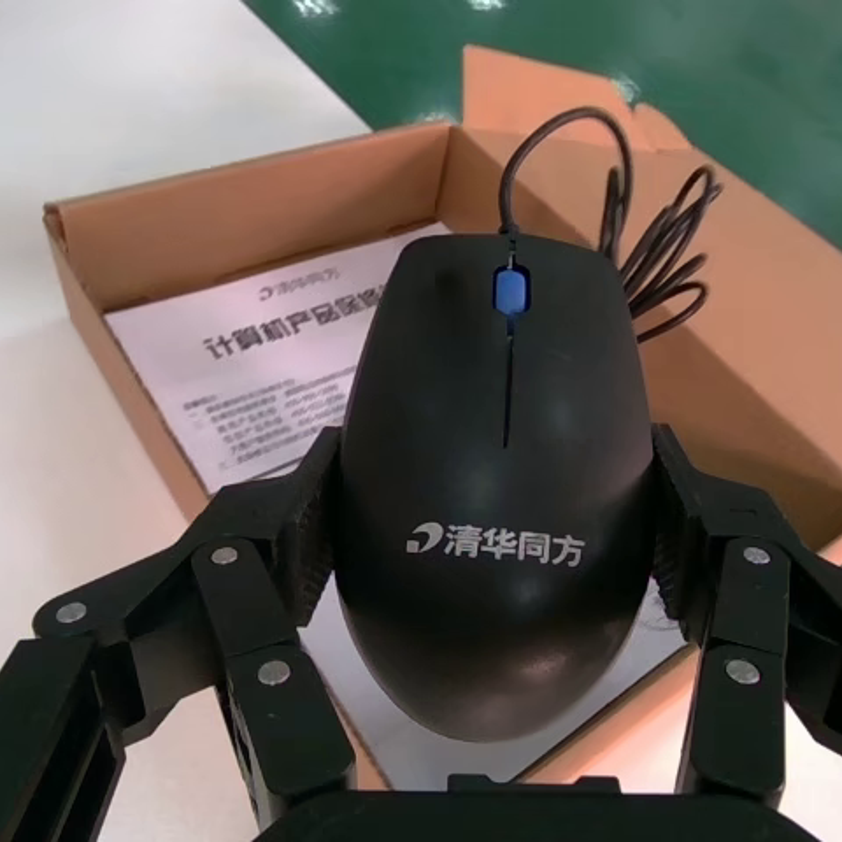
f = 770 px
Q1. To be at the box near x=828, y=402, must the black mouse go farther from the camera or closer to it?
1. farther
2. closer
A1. 1.

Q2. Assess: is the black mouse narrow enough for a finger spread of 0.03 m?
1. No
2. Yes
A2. 1.

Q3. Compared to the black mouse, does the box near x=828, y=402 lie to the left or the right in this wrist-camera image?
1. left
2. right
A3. 2.

